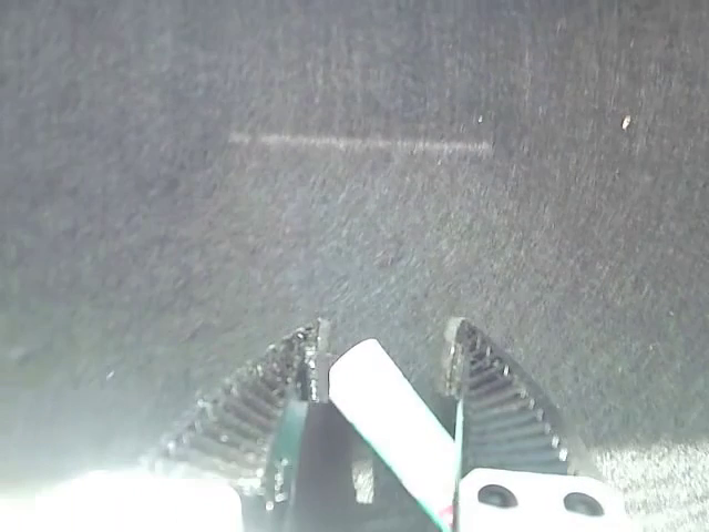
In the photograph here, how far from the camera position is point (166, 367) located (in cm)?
14.2

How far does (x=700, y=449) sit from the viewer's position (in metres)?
0.168

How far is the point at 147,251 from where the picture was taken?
0.139 meters

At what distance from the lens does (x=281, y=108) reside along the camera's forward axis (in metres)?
0.142

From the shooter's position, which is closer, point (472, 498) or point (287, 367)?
point (472, 498)

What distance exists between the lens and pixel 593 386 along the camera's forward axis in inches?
6.33

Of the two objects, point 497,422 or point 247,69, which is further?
point 247,69

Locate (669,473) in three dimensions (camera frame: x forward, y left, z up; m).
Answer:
(0.166, -0.106, -0.071)

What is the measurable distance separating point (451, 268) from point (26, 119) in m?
0.124

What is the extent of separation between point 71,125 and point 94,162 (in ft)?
0.036

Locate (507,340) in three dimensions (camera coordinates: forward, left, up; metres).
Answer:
(0.156, -0.049, -0.025)

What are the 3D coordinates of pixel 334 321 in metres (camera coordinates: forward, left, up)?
(0.148, 0.005, -0.019)

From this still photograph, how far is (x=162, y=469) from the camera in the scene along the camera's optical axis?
8.1 centimetres

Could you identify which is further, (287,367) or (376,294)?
(376,294)

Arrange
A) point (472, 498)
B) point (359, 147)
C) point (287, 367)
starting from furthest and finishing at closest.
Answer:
point (359, 147), point (287, 367), point (472, 498)

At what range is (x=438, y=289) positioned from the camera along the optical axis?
0.152 m

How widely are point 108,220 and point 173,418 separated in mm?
58

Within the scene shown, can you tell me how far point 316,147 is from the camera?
0.144 meters

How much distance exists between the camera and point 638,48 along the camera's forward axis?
0.156 metres

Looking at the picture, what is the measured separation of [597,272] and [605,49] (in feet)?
0.224

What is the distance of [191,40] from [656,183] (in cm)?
14.6

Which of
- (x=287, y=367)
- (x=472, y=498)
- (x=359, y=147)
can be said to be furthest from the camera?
(x=359, y=147)

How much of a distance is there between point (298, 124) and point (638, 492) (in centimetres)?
16.0
